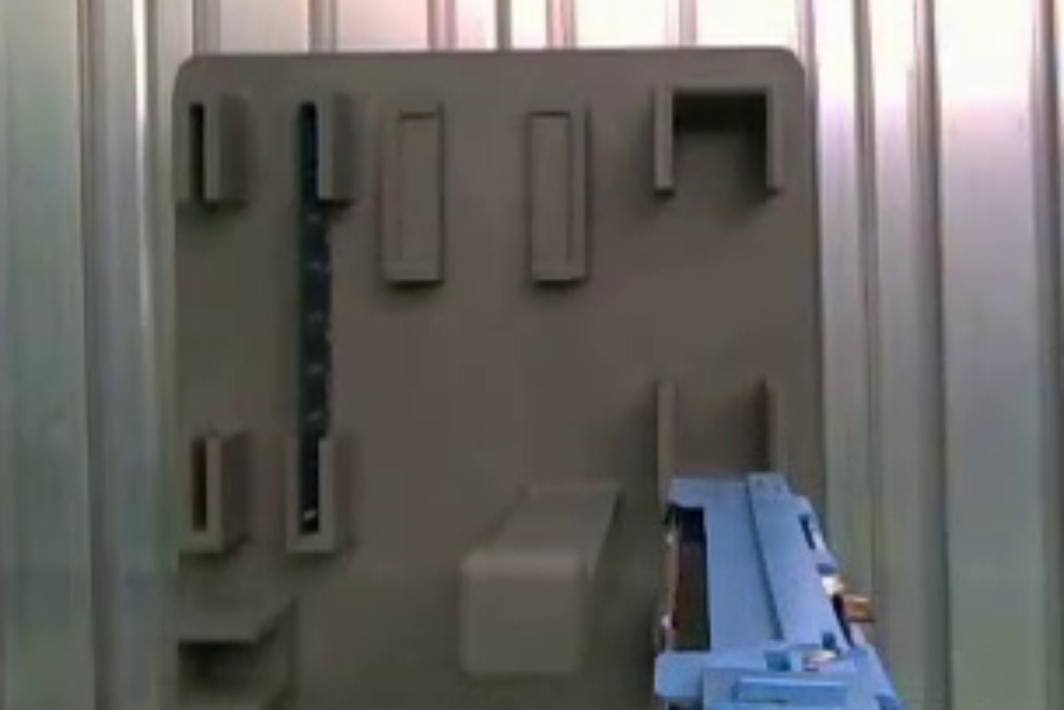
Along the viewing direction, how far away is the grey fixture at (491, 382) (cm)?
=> About 44.8 centimeters.
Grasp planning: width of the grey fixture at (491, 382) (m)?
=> About 0.210 meters.
